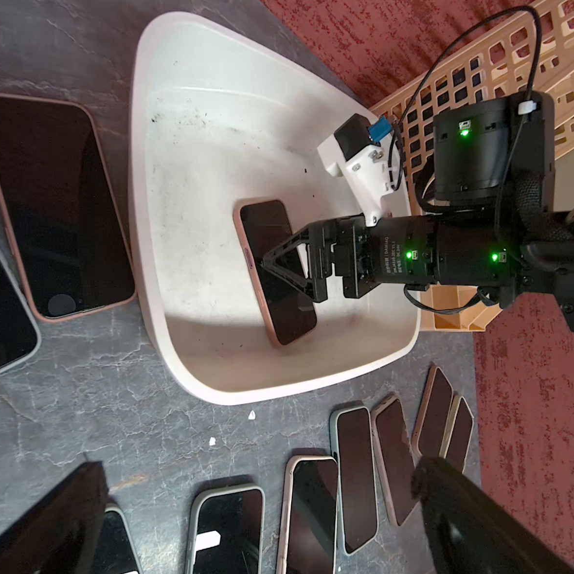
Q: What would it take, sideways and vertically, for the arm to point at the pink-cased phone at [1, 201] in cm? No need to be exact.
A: Left: 17 cm, then up: 4 cm
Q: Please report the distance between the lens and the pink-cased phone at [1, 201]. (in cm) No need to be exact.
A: Around 22 cm
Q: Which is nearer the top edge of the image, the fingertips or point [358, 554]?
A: The fingertips
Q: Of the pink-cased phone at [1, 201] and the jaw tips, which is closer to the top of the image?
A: The pink-cased phone at [1, 201]
